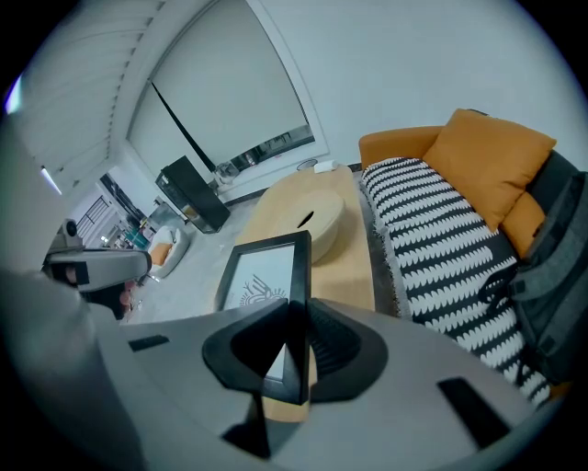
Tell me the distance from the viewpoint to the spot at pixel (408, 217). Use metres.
0.394 m
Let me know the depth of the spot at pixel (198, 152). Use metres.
1.751 m
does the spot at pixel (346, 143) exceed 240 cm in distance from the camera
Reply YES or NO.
NO
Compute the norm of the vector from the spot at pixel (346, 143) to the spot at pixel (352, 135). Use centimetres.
9.1 cm
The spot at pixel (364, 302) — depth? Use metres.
0.240 m
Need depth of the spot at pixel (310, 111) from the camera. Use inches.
41.4 in
